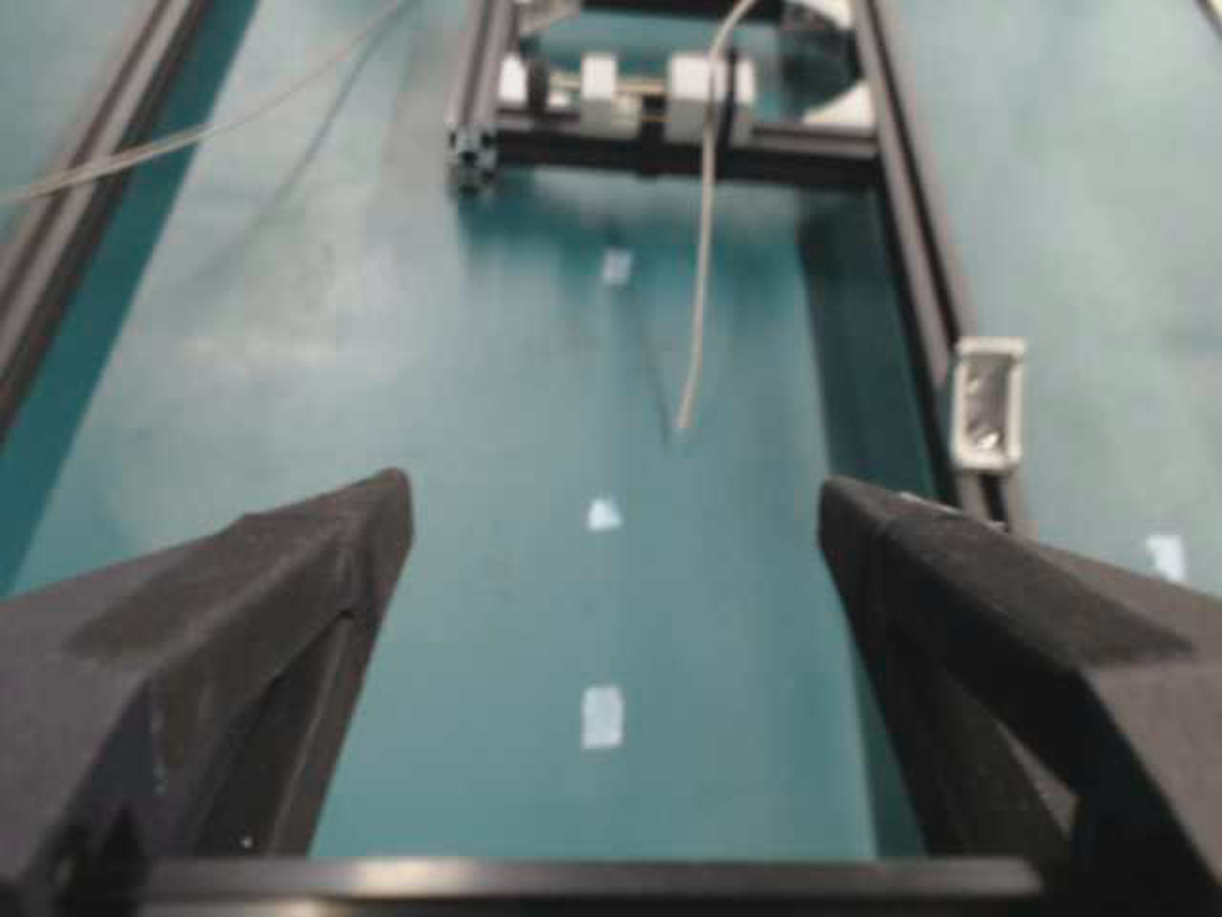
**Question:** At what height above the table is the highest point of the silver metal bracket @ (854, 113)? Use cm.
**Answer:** 3.1 centimetres

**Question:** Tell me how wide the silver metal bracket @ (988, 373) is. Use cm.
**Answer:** 2.1 centimetres

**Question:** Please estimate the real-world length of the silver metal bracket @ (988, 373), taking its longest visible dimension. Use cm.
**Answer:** 3.9 centimetres

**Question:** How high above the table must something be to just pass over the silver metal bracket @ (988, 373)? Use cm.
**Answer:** 6.3 centimetres

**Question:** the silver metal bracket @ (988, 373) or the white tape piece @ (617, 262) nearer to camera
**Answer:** the silver metal bracket

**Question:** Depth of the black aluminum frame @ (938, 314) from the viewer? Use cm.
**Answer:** 40.7 centimetres

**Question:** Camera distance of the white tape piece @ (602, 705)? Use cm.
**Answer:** 33.5 centimetres

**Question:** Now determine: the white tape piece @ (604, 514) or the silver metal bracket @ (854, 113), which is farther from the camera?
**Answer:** the silver metal bracket

